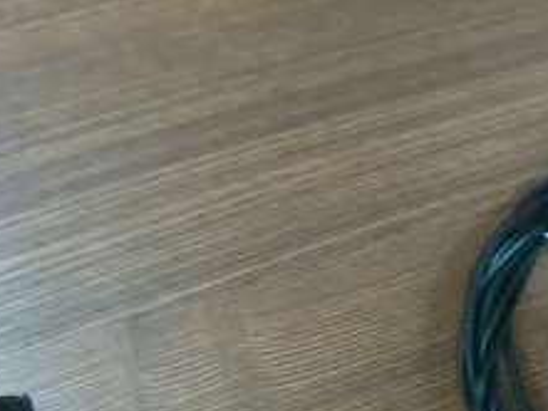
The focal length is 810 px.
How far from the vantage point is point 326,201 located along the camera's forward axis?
30.3cm

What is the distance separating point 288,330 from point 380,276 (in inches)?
1.51

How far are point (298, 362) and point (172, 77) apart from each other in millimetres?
114

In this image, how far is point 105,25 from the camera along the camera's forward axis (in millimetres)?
310

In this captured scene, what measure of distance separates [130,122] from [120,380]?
90 mm

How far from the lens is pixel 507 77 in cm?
31.2

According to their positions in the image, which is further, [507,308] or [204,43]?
[204,43]

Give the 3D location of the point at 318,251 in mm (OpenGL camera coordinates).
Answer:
(17, -17, -300)

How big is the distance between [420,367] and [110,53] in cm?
16.2

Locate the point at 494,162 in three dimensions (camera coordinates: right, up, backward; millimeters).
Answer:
(86, 17, -306)

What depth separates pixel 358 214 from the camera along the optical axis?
11.91 inches

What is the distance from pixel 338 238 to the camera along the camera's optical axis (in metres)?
0.301

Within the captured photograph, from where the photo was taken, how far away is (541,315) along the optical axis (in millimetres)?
298

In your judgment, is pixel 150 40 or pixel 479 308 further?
pixel 150 40

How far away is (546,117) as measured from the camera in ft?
1.015

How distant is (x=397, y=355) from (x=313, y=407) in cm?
3.5

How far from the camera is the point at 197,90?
0.308 m

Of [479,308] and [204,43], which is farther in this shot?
[204,43]

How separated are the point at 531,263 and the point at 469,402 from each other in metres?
0.055

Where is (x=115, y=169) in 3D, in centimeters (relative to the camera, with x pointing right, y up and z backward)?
(-5.5, 1.3, -30.3)

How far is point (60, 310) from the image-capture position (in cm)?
29.6
